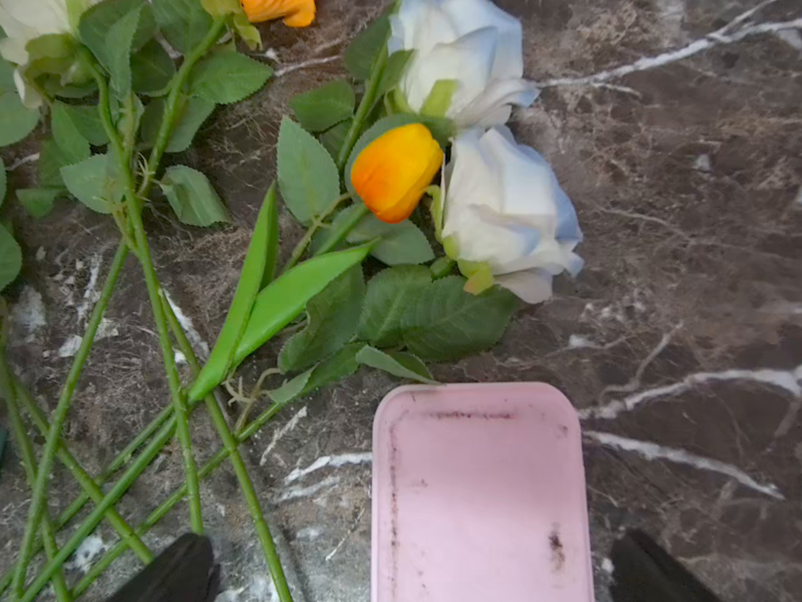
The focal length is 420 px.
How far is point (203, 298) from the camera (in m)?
0.252
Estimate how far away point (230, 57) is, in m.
0.262
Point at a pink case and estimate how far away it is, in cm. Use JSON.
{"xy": [483, 526], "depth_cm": 17.6}
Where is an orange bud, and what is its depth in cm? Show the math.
Position in the image: (394, 169)
Endpoints: (364, 148), (427, 188)
Size in pixels = √((427 − 364)² + (188 − 148)²) = 75 px
Actual size ≈ 3.4 cm
Depth = focal length × actual size ÷ size in pixels = 420 × 3.4 ÷ 75 = 19.0 cm
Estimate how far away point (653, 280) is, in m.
0.205
